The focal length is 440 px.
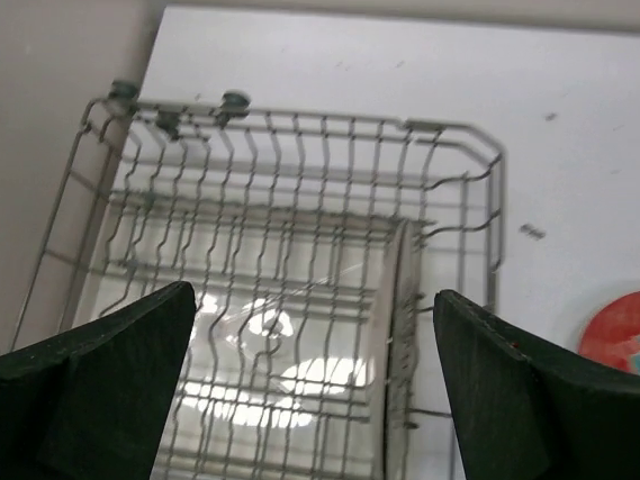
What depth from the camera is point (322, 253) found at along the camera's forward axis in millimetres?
509

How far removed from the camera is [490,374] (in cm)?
9.5

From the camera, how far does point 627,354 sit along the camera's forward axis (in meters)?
0.477

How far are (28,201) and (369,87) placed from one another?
17.35 inches

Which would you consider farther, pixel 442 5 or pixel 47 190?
pixel 442 5

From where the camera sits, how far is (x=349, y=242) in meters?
0.508

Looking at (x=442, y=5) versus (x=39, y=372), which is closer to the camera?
(x=39, y=372)

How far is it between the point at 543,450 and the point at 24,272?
0.539 meters

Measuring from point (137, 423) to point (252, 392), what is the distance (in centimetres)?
37.9

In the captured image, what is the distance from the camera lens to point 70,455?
81 mm

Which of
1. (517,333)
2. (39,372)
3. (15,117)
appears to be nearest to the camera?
(39,372)

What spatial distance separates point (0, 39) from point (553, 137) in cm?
63.1

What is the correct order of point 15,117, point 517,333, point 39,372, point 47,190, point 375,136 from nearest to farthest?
point 39,372
point 517,333
point 15,117
point 47,190
point 375,136

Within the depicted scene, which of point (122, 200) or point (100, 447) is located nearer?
point (100, 447)

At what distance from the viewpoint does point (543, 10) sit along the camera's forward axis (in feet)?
1.967

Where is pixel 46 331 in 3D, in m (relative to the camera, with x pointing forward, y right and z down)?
(0.476, -0.294, 0.098)

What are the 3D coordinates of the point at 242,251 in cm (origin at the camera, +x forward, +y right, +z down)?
(50.9, -8.9, 1.3)

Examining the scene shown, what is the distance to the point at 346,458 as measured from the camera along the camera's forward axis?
1.478ft

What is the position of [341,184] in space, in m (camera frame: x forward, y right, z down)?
(0.569, 0.028, -0.071)

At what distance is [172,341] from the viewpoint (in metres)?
0.132

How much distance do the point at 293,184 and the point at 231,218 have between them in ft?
0.284

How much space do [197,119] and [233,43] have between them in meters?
0.184

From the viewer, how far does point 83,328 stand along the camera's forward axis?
0.103 m
